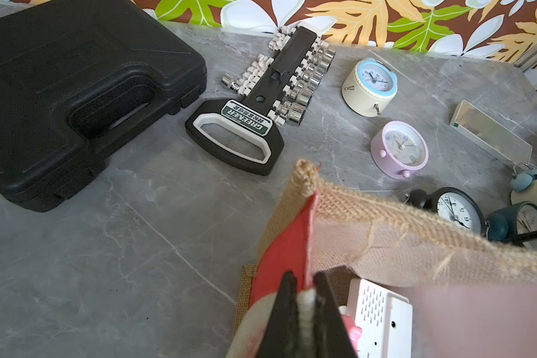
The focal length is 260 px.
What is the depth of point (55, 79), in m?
0.265
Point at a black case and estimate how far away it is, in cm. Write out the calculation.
Location: (57, 94)
Edges: (6, 15), (113, 153)
Size in pixels = √((113 - 6)² + (153 - 15)²) = 175 px
Real size ≈ 18.7 cm
Distance = focal length × real size / size in pixels = 260 × 18.7 / 175 = 27.8 cm
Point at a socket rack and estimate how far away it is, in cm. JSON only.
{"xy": [279, 87], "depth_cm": 41.3}
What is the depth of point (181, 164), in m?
0.325
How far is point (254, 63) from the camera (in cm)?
42.7
